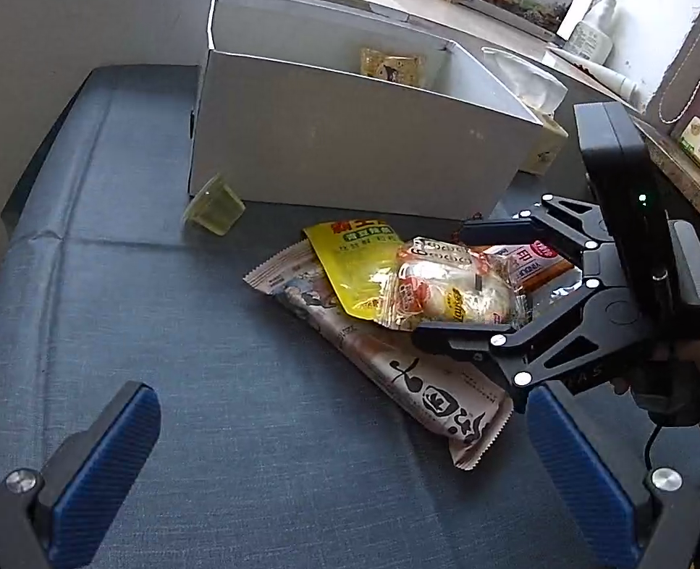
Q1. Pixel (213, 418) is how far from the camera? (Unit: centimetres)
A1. 22.0 cm

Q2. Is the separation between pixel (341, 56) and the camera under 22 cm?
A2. no

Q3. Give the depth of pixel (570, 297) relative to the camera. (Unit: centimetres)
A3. 20.6 cm

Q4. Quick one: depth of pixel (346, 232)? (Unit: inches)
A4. 12.7 in

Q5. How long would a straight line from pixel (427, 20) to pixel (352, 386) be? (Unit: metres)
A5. 0.473 m

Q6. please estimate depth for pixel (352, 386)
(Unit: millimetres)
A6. 262 mm

